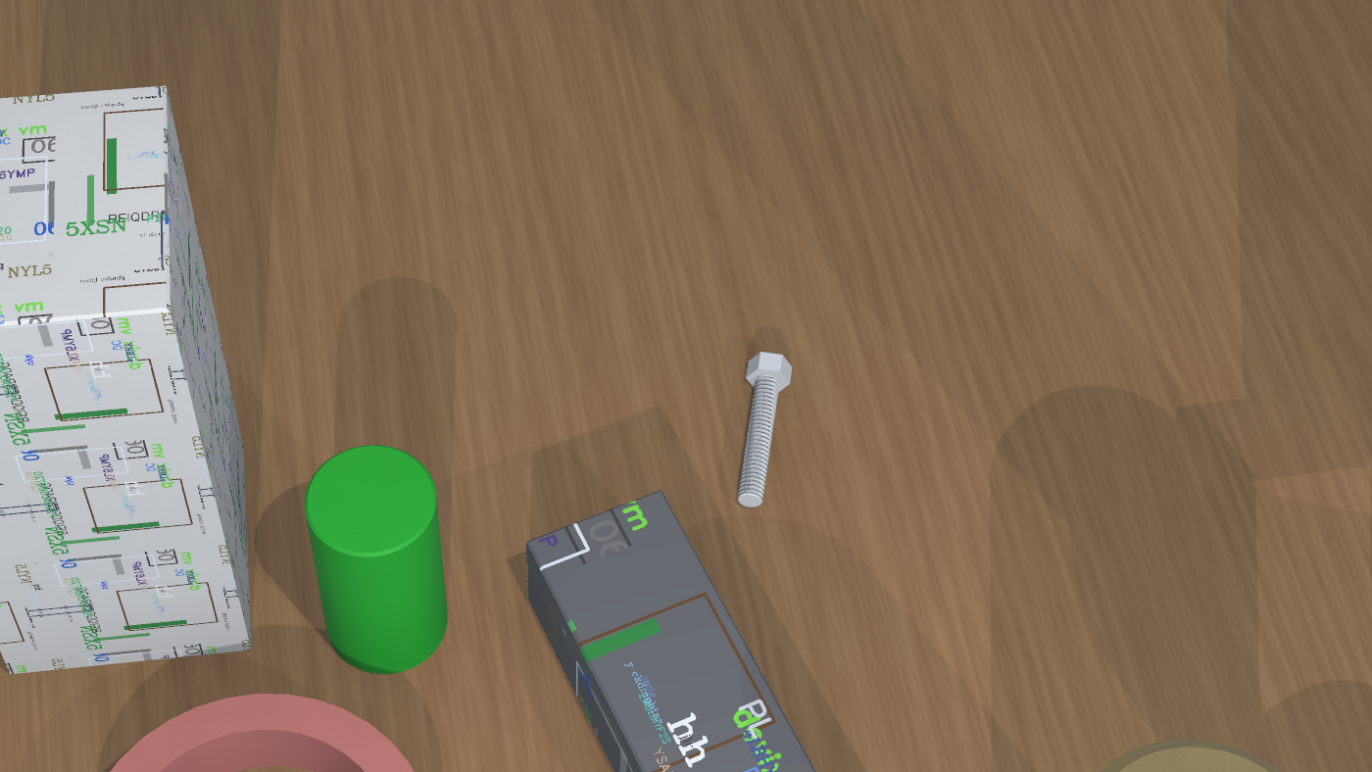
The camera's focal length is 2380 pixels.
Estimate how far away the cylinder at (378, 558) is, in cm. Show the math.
Actual size ~ 3.6 cm
Endpoints: (315, 569), (440, 549)
Size in pixels = sqrt((440 - 315)**2 + (569 - 549)**2) = 127 px
Distance from the camera = focal length * actual size / size in pixels = 2380 * 3.6 / 127 = 67.5 cm
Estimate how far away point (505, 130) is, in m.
0.838
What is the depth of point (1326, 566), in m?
0.750
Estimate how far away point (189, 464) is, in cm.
63.1
